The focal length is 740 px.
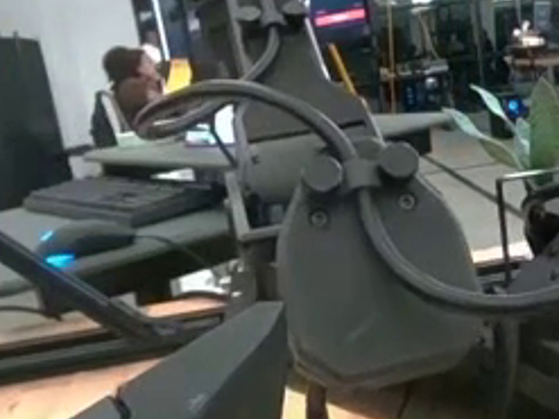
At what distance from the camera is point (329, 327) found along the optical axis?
20.6 centimetres

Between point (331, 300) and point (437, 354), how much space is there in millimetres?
34

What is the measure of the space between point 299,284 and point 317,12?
101.7 cm

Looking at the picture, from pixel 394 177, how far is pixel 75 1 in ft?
16.784

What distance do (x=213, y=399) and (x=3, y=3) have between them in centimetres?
522.5

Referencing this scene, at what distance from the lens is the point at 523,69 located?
478.6 cm

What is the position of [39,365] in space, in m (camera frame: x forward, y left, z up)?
(0.764, 0.230, -0.154)

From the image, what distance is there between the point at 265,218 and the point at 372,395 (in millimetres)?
81

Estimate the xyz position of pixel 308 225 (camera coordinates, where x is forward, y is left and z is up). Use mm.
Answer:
(218, -10, -5)

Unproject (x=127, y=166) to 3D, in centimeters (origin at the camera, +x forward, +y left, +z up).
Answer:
(137.4, 26.3, 7.8)

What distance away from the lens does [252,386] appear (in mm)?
87

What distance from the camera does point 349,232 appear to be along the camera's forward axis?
21.5cm

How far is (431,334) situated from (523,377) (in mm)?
78

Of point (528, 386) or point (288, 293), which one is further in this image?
point (528, 386)

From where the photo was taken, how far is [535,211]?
0.286 metres

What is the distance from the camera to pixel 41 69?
16.737 ft

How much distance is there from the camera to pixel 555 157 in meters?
0.589

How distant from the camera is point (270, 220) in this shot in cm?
29.3

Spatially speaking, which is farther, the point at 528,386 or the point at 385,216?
the point at 528,386

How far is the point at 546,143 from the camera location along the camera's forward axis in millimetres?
589
